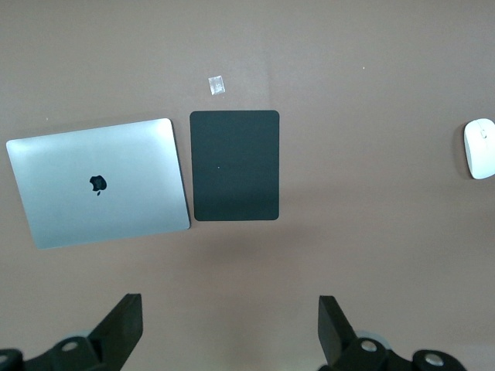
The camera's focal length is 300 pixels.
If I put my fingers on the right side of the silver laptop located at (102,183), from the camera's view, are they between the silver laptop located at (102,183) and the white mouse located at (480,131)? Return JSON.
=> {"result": "yes"}
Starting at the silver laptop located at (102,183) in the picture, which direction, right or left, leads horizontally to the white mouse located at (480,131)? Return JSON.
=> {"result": "right"}
